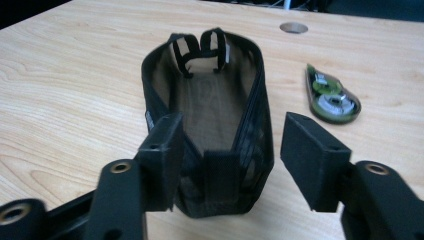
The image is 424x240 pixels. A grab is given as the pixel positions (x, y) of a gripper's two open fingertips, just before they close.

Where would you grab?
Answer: [[295, 99], [351, 91]]

